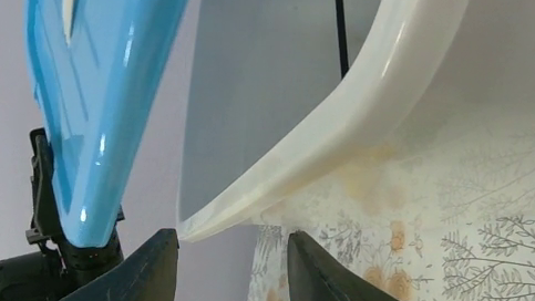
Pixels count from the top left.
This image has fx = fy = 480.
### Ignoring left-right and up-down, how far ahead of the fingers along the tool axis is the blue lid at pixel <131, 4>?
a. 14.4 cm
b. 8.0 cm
b. 8.0 cm

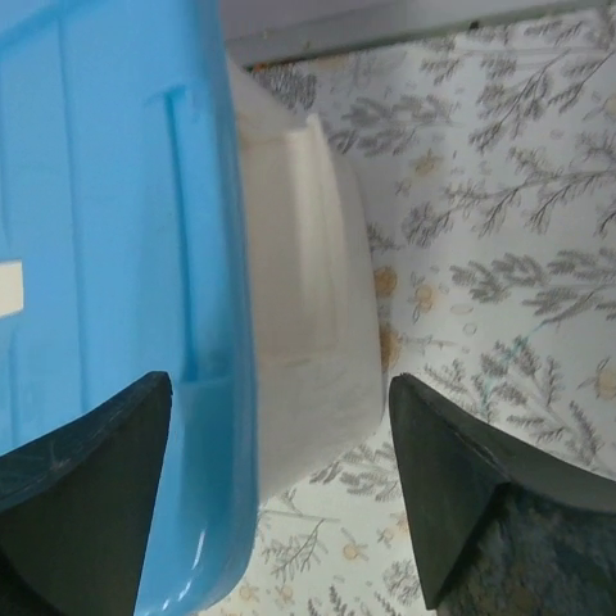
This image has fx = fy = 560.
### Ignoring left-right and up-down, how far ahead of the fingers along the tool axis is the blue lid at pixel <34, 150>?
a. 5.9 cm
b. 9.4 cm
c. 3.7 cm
b. 9.4 cm

